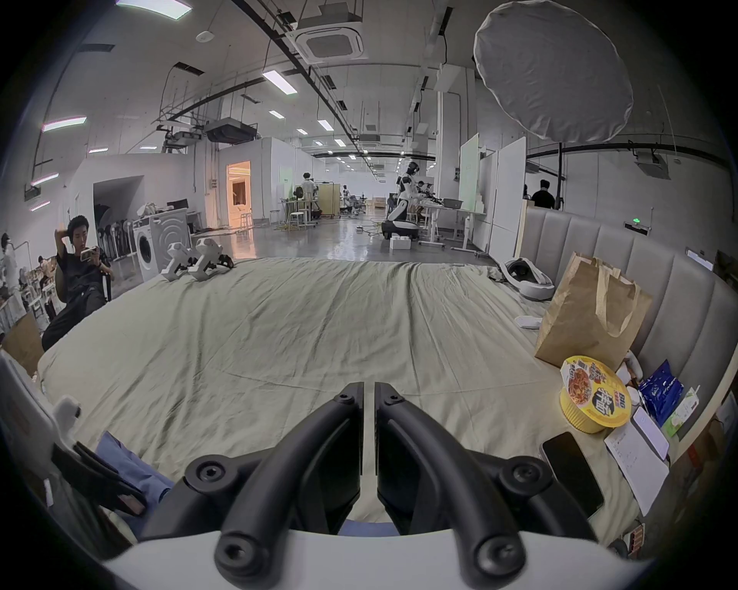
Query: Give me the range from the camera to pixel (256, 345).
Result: 0.43m
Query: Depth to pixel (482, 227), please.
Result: 3.42m
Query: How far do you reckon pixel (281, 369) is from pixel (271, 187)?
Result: 7.24m
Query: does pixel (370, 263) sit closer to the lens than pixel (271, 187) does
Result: Yes
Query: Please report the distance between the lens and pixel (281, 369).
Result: 0.37m
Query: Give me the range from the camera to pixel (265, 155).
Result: 5.54m
